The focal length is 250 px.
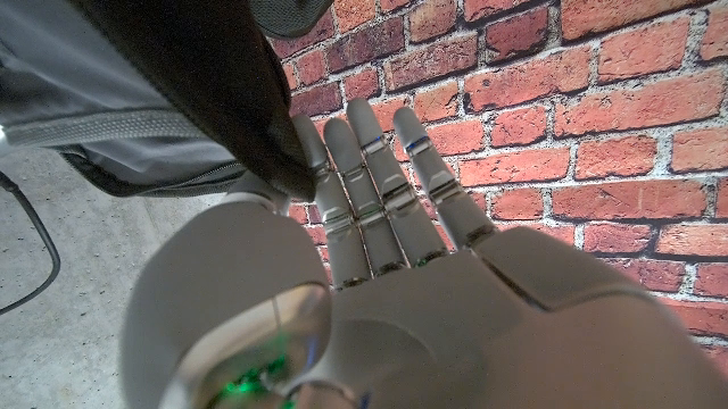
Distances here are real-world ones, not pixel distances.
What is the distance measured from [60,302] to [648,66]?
1.25m

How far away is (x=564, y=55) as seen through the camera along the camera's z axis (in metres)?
0.40

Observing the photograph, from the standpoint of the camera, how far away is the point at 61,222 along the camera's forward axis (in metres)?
0.63

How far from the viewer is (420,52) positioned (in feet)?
1.63

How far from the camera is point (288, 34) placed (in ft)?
0.88

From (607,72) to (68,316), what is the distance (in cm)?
122.2

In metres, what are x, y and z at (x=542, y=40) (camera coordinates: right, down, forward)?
(0.299, -0.256, 0.412)

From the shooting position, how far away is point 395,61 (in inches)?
20.60

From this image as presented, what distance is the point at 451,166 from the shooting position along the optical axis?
0.54 m

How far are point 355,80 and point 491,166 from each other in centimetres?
34.0

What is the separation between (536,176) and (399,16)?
0.39 meters

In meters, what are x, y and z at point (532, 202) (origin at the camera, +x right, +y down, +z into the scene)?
(0.336, -0.015, 0.487)

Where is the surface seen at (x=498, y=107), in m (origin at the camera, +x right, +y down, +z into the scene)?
(0.256, -0.174, 0.462)

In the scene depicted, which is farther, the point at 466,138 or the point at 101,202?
the point at 101,202

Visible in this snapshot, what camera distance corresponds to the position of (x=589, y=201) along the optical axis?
446 mm

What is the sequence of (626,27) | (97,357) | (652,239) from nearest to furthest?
(626,27) < (652,239) < (97,357)

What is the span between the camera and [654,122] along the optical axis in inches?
15.06

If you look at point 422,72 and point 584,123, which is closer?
point 584,123

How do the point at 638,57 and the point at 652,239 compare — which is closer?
the point at 638,57

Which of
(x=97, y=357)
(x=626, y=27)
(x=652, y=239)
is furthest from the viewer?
(x=97, y=357)

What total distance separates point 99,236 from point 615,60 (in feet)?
3.85

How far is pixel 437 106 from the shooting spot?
50.8cm

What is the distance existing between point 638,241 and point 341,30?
67.1 centimetres
